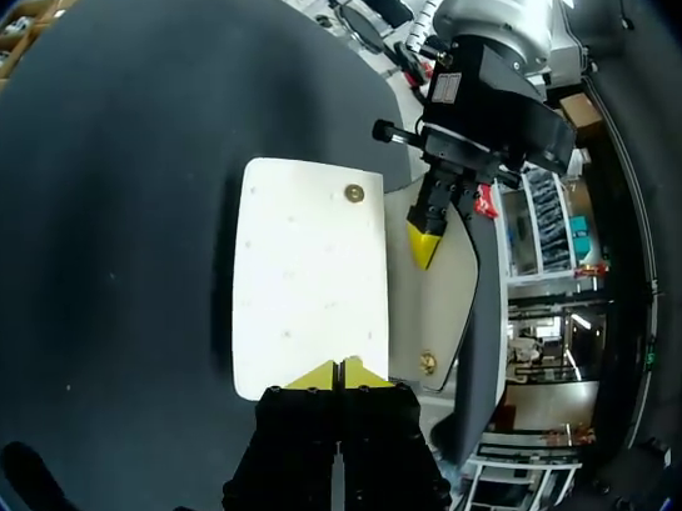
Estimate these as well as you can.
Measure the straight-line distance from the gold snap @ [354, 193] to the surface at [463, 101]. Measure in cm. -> The distance is about 12.3 cm.
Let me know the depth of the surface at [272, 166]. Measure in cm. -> Somewhere near 21.1 cm.
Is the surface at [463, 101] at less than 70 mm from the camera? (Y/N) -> N.
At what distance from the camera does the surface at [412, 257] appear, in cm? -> Around 23.6 cm.
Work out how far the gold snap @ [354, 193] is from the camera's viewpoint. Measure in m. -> I'd say 0.229 m.
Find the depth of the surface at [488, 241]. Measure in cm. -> Its depth is about 120.3 cm.
